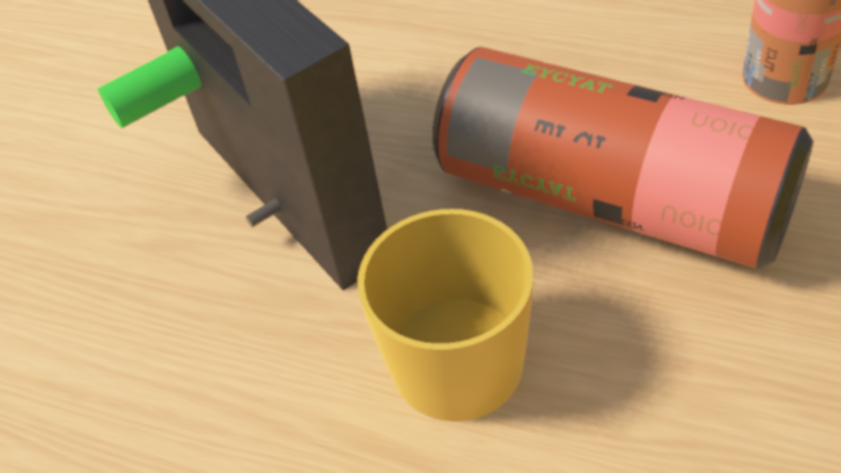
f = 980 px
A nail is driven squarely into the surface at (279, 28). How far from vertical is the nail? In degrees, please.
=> 0
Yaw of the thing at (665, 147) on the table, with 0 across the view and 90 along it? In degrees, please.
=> 28
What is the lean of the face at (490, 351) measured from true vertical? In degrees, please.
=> 4
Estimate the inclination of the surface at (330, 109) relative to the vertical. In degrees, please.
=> 0
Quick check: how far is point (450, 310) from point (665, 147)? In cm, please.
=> 9.6
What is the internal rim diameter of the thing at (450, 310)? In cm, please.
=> 5.2
